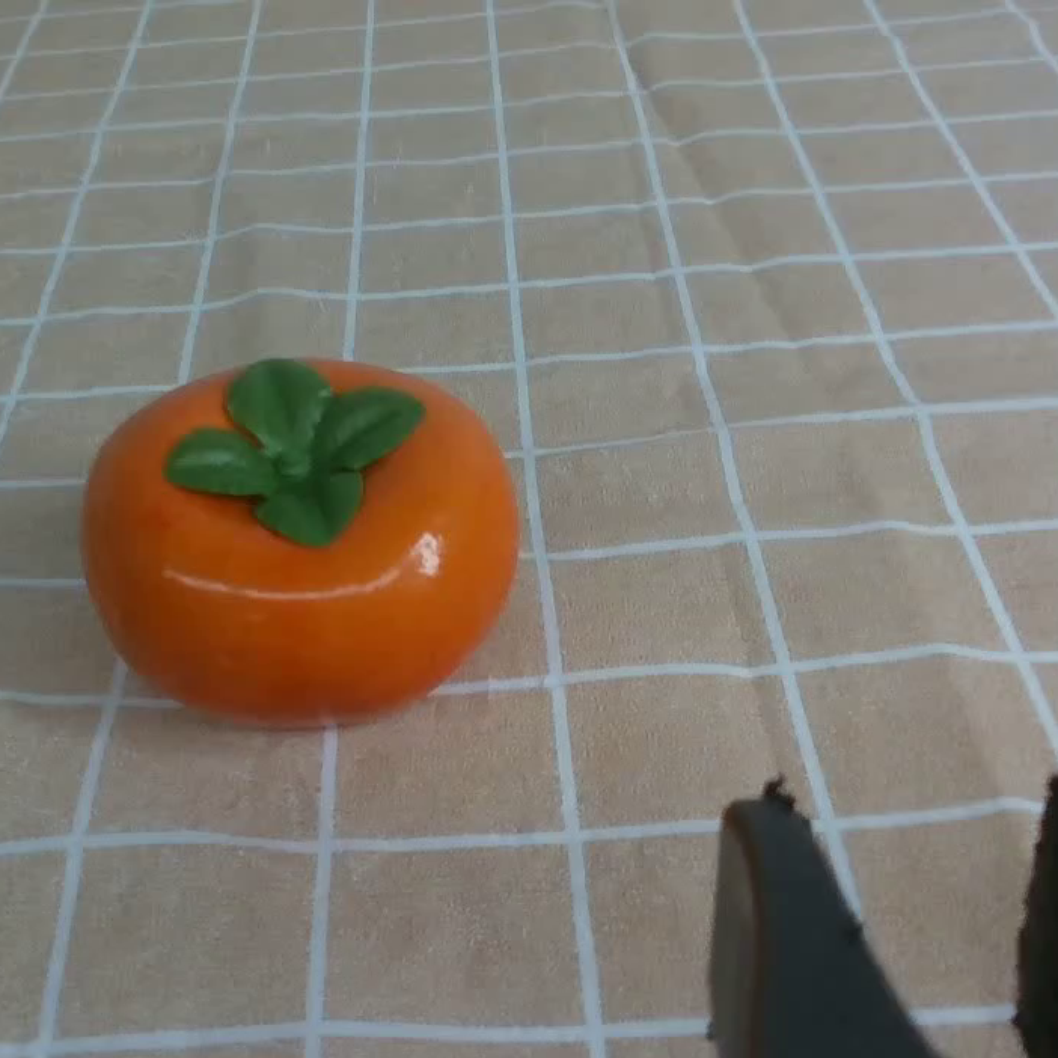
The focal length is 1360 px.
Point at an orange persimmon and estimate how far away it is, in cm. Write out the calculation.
Position in the image: (303, 532)
Edge pixels: (83, 537), (517, 549)
Apparent span = √((517 - 83)² + (549 - 537)²) = 434 px
Real span ≈ 8.3 cm
Distance from the camera = focal length · real span / apparent span = 1360 · 8.3 / 434 = 26.0 cm
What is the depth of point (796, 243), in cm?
39.8
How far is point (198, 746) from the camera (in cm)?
28.0
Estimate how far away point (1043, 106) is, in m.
0.44
